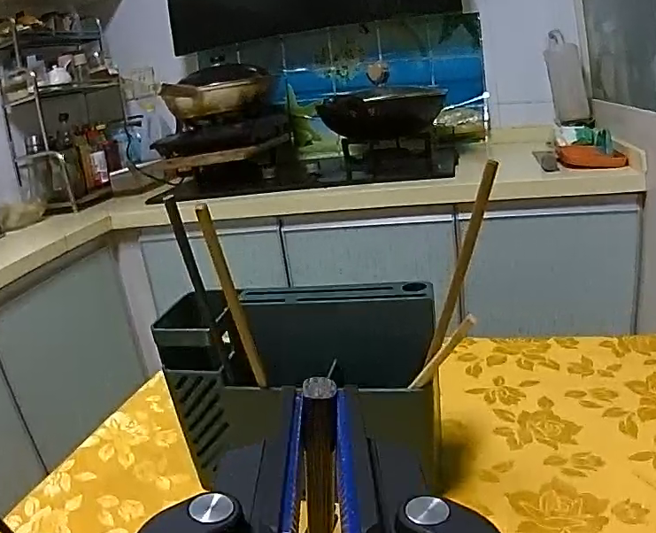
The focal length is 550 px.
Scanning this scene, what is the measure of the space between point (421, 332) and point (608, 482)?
0.205m

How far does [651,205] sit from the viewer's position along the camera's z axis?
900 mm

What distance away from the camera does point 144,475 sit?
0.476 metres

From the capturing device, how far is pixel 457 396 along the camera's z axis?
0.541 metres

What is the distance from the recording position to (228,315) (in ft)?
1.360

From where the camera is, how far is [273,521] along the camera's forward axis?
2.96 inches

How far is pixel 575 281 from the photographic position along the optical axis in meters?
1.029

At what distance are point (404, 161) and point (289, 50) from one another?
57.5cm

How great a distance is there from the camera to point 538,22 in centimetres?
135.6

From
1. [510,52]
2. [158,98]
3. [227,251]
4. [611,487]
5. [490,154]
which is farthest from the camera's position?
[158,98]

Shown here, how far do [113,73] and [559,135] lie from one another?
1347 mm

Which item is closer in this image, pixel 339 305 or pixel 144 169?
pixel 339 305

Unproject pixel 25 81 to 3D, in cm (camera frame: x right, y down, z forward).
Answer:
(-84.2, -51.8, 129.2)

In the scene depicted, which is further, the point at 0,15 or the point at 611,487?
the point at 0,15

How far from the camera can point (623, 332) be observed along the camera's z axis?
1036 millimetres

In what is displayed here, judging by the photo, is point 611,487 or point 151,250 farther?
point 151,250

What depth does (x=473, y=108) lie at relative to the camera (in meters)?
1.488

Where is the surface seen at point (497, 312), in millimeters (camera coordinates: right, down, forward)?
(352, 94, 1092)

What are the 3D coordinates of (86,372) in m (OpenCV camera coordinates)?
(-0.552, 0.241, 1.146)

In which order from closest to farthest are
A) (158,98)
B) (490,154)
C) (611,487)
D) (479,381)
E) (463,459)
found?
(611,487)
(463,459)
(479,381)
(490,154)
(158,98)

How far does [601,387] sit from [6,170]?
4.992ft

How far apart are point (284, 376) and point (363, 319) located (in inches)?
3.37

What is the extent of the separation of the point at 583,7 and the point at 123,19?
4.774 feet
